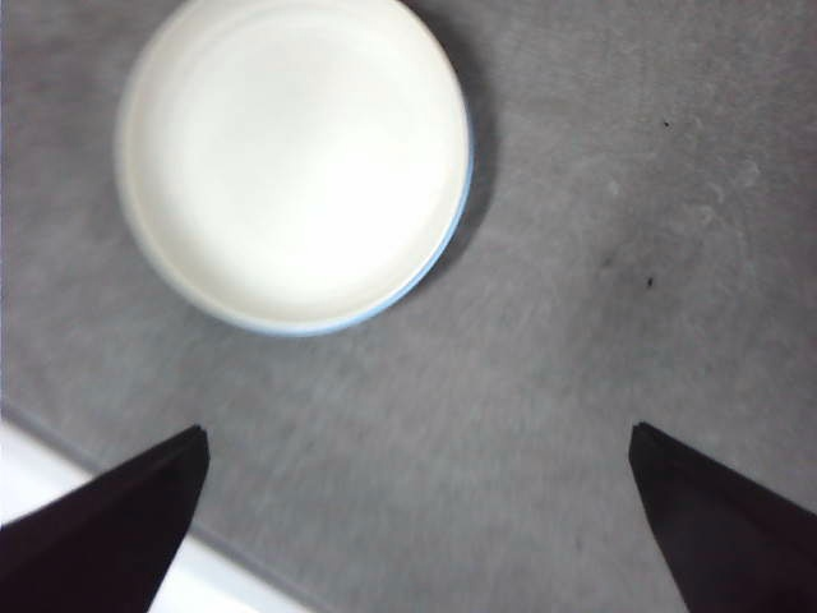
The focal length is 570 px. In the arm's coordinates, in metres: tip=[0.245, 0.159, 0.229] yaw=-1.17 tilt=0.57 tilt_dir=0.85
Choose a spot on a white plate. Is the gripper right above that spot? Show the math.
White plate: at (294, 137)
Spot straight below the gripper: (514, 407)
Error right in the image ≈ -0.128 m
Error up in the image ≈ 0.160 m
Image right, in the arm's axes = (cos(yaw), sin(yaw)) = (cos(-1.17), sin(-1.17)) = (0.390, -0.921)
Image up, in the arm's axes = (-sin(yaw), cos(yaw)) = (0.921, 0.390)
Move = error right × image right + error up × image up = -0.128 × (0.390, -0.921) + 0.160 × (0.921, 0.390) = (0.097, 0.180) m
Target = tip + move = (0.245, 0.159) + (0.097, 0.180) = (0.342, 0.339) m
Length of the move = √(0.097² + 0.180²) = 0.204 m
Lined up (within 0.02 m)? 0.204 ≥ 0.02, so no
